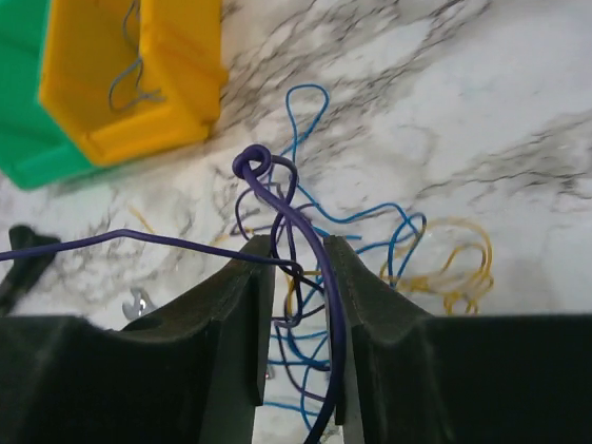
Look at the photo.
**Please tell me the depth of the yellow bin seen at (134, 75) as seen from the camera. (Unit: millimetres) Digits only.**
373

**tool tip to the green plastic bin seen at (19, 137), distance please
(Unit: millimetres) Digits only.**
378

**Which way, and how far, should the hand shift sideways to be centered on the yellow bin seen at (134, 75)? (Unit: millimetres) Digits only. Use signs: + is right.**
-157

